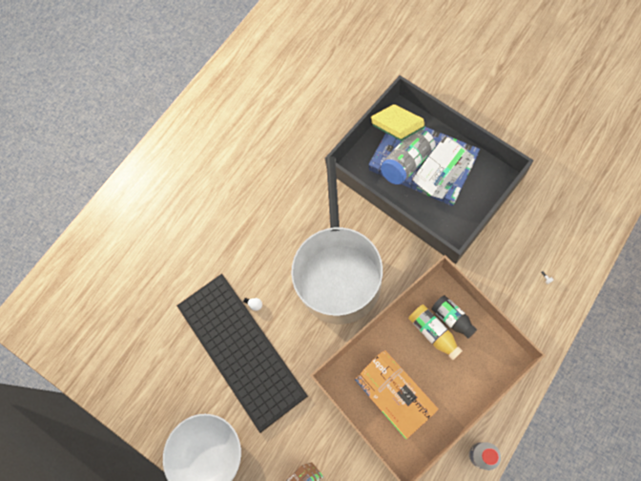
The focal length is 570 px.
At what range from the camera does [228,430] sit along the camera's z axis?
1237 millimetres

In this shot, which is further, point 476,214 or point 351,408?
point 476,214

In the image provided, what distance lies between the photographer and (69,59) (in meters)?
2.592

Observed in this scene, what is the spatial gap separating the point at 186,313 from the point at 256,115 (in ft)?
1.820

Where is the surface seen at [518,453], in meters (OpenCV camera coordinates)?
(0.661, 0.711, 1.862)

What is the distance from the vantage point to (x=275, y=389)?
1262 millimetres

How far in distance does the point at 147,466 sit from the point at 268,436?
2.206 ft

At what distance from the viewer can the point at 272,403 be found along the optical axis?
125.3cm

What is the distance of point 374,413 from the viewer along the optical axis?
123.7 cm

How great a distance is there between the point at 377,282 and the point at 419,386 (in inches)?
10.13

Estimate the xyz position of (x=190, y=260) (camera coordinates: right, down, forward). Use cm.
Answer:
(-31.9, 4.8, 140.4)

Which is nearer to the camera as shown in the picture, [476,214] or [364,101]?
[476,214]

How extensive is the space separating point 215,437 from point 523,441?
44.41 inches

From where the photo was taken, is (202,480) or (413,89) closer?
(202,480)

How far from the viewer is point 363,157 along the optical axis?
1.448 metres

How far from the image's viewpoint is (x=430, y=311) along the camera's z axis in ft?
4.262

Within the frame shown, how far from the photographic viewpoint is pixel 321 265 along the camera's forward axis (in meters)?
1.361

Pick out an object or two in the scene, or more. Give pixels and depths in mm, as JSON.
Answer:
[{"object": "jar", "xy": [407, 156], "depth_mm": 1304}, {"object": "keyboard", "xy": [241, 352], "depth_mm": 1301}, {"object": "pot", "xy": [337, 267], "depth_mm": 1356}, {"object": "box", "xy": [443, 167], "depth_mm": 1273}]
